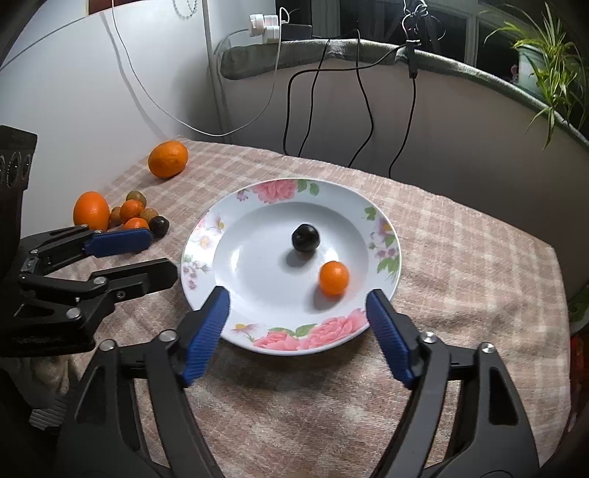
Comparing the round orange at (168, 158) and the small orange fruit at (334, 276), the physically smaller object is the small orange fruit.
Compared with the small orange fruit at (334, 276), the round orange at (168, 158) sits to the left in the photo.
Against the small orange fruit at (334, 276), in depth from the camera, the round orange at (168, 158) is farther.
